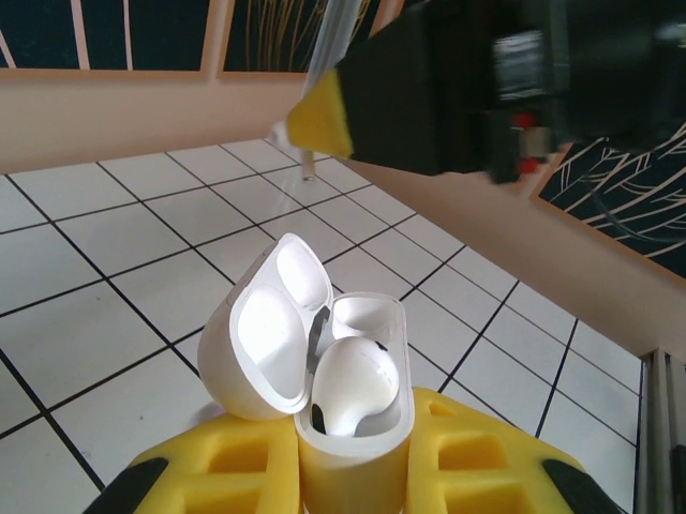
the open white plastic charging case at (257, 343)/point (139, 373) closer to camera ... the open white plastic charging case at (257, 343)
point (68, 477)/point (511, 374) closer to camera ... point (68, 477)
point (303, 335)/point (629, 343) closer to camera ... point (303, 335)
depth reading for point (625, 257) ... 63.8 cm
estimated 3D distance, point (139, 373) to the open white plastic charging case at (257, 343) ... 31.0 cm
d(point (511, 374), point (419, 214)) ... 33.2 cm
point (629, 343)–point (68, 477) distance ... 75.2 cm
